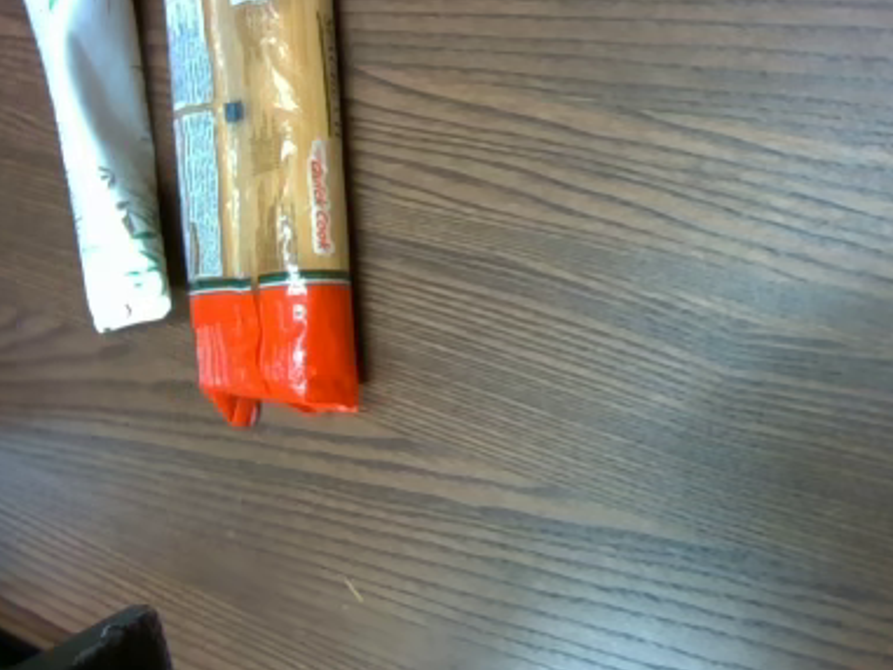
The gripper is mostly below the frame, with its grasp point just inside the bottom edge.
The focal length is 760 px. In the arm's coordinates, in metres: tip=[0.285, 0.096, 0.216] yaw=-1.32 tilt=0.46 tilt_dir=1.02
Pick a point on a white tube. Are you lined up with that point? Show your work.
White tube: at (111, 83)
Going straight down, the gripper lands at: (719, 403)
Gap right in the image ≈ -0.289 m
Gap up in the image ≈ 0.143 m
Image right, in the arm's axes = (cos(yaw), sin(yaw)) = (cos(-1.32), sin(-1.32)) = (0.248, -0.969)
Image up, in the arm's axes = (-sin(yaw), cos(yaw)) = (0.969, 0.248)
Move = gap right × image right + gap up × image up = -0.289 × (0.248, -0.969) + 0.143 × (0.969, 0.248) = (0.067, 0.316) m
New position = tip + move = (0.285, 0.096) + (0.067, 0.316) = (0.352, 0.412) m
Distance to move = √(0.067² + 0.316²) = 0.323 m
Lined up (within 0.02 m)? 0.323 ≥ 0.02, so no
